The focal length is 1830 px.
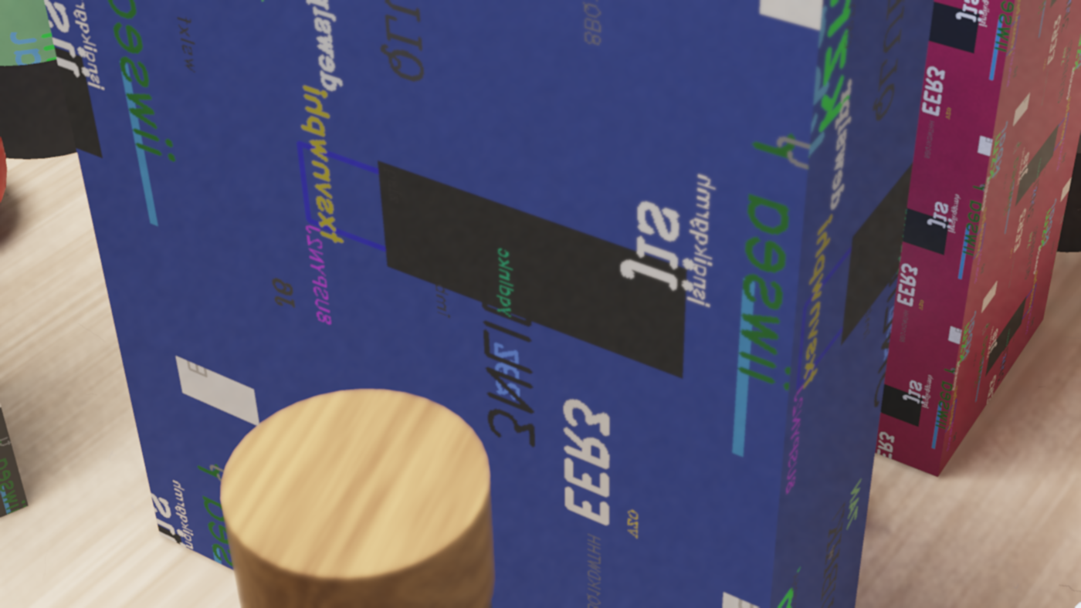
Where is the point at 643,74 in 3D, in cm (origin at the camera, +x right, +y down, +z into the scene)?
(1.8, -4.1, 32.8)

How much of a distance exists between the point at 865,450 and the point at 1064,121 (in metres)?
0.150

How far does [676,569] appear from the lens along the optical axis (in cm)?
40.1

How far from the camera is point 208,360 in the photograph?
17.92 inches

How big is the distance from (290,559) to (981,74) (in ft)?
0.977

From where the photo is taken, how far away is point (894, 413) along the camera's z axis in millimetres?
525

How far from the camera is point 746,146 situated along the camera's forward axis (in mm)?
324

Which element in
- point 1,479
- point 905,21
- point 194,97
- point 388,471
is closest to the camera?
point 388,471

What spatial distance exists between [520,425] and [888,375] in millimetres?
155

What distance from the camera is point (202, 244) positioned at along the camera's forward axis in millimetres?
429

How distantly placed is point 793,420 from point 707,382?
0.018m

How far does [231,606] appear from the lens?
49.8 centimetres

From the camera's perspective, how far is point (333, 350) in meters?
0.425

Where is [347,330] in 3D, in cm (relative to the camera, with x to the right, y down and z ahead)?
(-4.4, 0.6, 41.7)

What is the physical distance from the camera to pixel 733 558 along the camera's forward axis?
15.29 inches

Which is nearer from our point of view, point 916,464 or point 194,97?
point 194,97

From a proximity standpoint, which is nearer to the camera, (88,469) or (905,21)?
(905,21)

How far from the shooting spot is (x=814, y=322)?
35.2 cm

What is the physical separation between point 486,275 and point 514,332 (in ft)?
0.047

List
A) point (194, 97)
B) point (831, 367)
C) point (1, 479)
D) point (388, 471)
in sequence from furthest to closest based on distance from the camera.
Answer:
point (1, 479), point (194, 97), point (831, 367), point (388, 471)

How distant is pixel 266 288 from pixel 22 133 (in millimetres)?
273

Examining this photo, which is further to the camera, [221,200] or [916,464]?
[916,464]

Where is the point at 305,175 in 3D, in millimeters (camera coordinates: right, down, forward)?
(-51, -28, 395)
